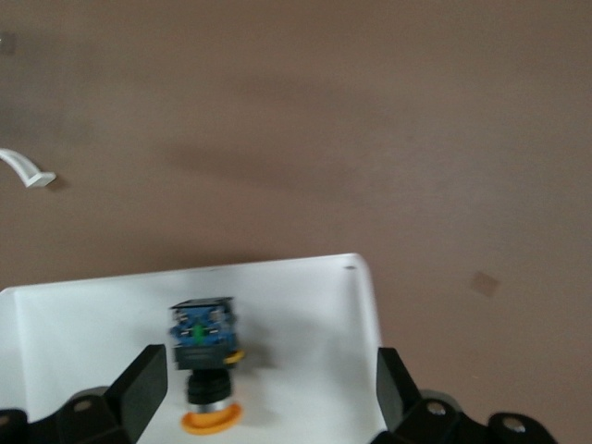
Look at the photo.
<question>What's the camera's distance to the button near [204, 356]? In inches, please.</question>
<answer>The camera is 8.9 in from the button near [204, 356].</answer>
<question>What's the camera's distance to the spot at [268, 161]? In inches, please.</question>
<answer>The camera is 17.9 in from the spot at [268, 161].</answer>
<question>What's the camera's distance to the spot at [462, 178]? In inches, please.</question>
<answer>The camera is 17.0 in from the spot at [462, 178].</answer>
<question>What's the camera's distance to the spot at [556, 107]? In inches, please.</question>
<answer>The camera is 16.5 in from the spot at [556, 107].</answer>
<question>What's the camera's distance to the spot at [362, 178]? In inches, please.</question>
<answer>The camera is 17.5 in from the spot at [362, 178].</answer>
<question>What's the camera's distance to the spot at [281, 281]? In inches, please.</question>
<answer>The camera is 10.3 in from the spot at [281, 281].</answer>
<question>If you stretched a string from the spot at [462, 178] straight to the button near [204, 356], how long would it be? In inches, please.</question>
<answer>That's roughly 14.1 in.</answer>
